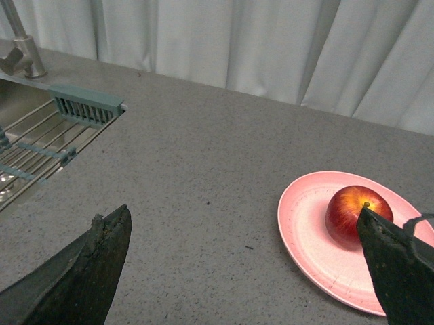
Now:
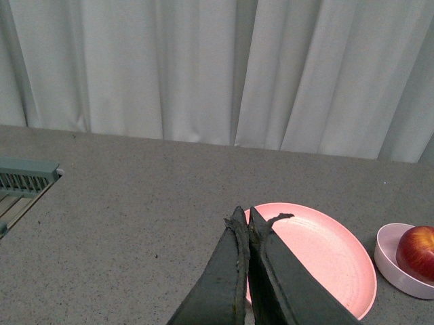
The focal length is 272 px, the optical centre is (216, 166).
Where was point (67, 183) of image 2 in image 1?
[130, 119]
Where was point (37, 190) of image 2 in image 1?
[102, 122]
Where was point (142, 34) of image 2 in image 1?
out of view
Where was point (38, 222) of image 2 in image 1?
[102, 151]
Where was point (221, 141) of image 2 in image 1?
[287, 98]
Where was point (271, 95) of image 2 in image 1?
[356, 52]
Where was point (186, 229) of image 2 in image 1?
[240, 182]
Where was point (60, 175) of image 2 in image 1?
[124, 111]
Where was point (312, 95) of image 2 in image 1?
[409, 56]
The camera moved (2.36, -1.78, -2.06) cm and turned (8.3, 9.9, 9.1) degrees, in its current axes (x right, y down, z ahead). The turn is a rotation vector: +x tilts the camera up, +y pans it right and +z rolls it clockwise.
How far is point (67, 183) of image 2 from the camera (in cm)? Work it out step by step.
Match in image 1: (130, 119)
Lens distortion: small
Corrected for the turn = (130, 119) rotated by (-8.3, -9.9, -9.1) degrees = (72, 176)
Shift in y = 176 - 183 = -7 px, too small to triangulate
Depth by eye ≈ 57.1 cm
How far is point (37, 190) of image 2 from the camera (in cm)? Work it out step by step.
Match in image 1: (102, 122)
Lens distortion: small
Corrected for the turn = (102, 122) rotated by (-8.3, -9.9, -9.1) degrees = (40, 183)
Shift in y = 183 - 190 = -7 px, too small to triangulate
Depth by eye ≈ 62.7 cm
